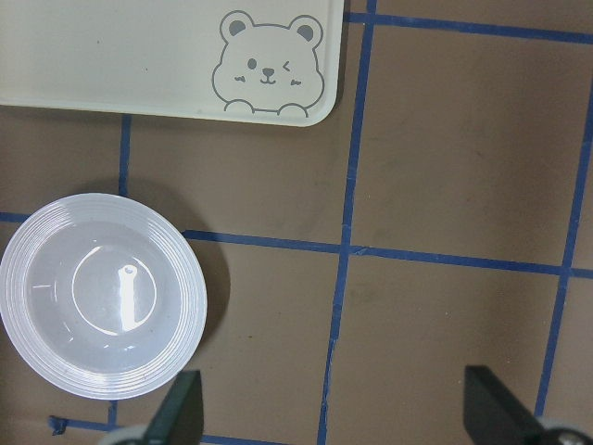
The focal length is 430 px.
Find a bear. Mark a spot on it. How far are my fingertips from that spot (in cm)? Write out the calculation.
Where the fingertips would meet: pixel (330, 377), depth: about 16.0 cm
Bear: pixel (266, 71), depth: about 44.6 cm
Ahead = object depth - fingertip depth = 44.6 - 16.0 = 28.6 cm
Right of the fingertips: about -4.5 cm
Down from the fingertips: about -21.3 cm
Distance = sqrt(ahead^2 + right^2 + down^2) = sqrt(28.6^2 + (-4.5)^2 + (-21.3)^2) = 35.9 cm
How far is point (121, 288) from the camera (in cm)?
47.8
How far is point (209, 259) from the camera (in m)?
0.476
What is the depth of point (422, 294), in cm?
47.3
